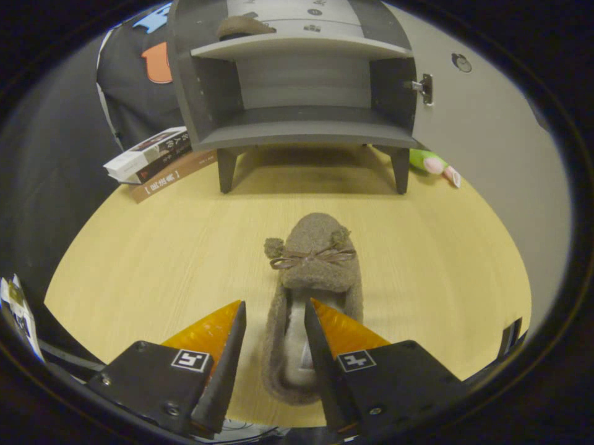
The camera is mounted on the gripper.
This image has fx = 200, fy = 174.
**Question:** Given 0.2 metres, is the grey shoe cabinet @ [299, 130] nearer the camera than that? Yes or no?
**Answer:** No

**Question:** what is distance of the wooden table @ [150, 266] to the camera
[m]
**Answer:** Approximately 0.227 metres

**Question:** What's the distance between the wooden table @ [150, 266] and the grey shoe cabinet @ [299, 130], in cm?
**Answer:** Approximately 32.4 centimetres

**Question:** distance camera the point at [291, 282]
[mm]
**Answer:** Approximately 155 millimetres

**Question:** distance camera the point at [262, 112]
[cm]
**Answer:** Approximately 38.6 centimetres

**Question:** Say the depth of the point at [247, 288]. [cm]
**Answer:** Approximately 21.1 centimetres

